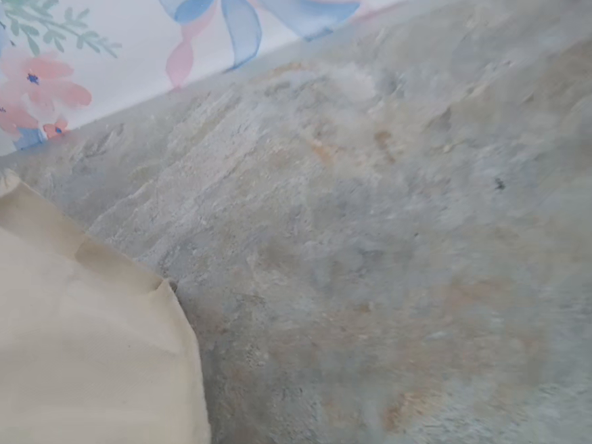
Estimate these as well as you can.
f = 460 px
> Checking: how far is pixel x=565, y=240 from my camera right now?
About 29.5 centimeters.
> Which sits in front relative to the camera, pixel x=258, y=392 or pixel x=355, y=214?
Pixel x=258, y=392.
> Please report the distance between the lens and pixel x=179, y=217.
About 38.3 centimeters.
> Which one is closer up, pixel x=146, y=244 or pixel x=568, y=240?
Pixel x=568, y=240.
> Please compute the straight-line distance between pixel x=146, y=244 and pixel x=355, y=214.
About 17.4 centimeters.
> Measure the straight-line distance from pixel x=258, y=392 to pixel x=565, y=240.
About 19.1 centimeters.
